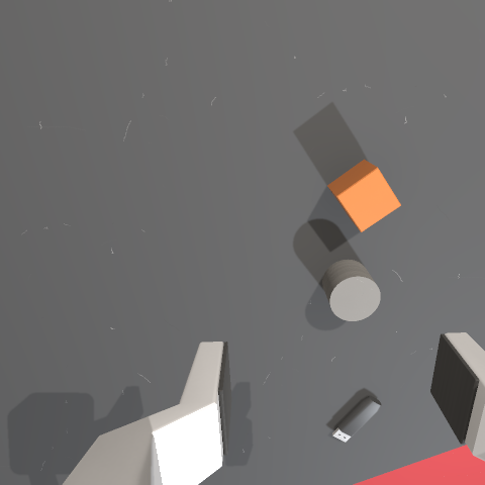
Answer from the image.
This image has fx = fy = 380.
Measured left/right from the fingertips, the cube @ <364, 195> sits 1.6 inches to the right.
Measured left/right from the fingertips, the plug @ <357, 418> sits 2.2 inches to the right.
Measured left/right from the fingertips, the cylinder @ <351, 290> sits 1.5 inches to the right.
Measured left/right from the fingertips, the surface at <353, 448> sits 2.3 inches to the right.
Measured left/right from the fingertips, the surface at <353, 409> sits 2.2 inches to the right.
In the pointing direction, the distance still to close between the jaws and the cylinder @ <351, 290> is 4.7 inches.
